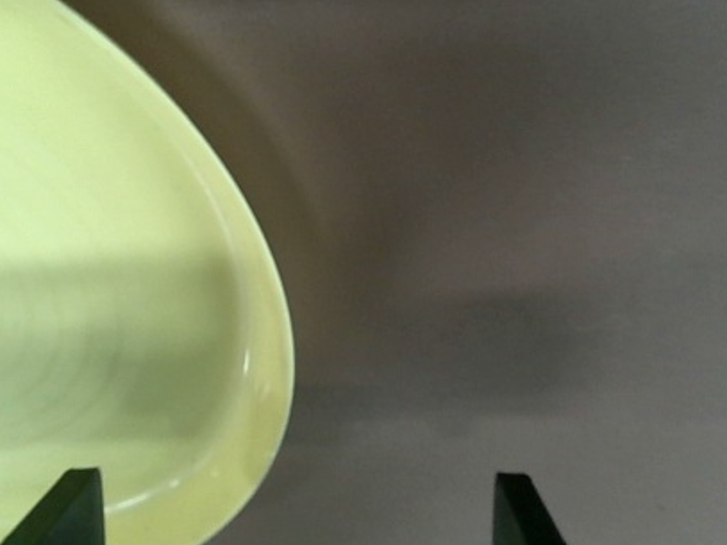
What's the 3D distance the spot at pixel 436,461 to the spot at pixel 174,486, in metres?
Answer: A straight line from the spot at pixel 436,461 to the spot at pixel 174,486 would be 0.072 m long.
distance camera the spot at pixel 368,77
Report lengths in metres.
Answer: The camera sees the spot at pixel 368,77 at a depth of 0.133 m.
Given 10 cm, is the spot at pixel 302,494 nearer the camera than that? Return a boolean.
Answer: false
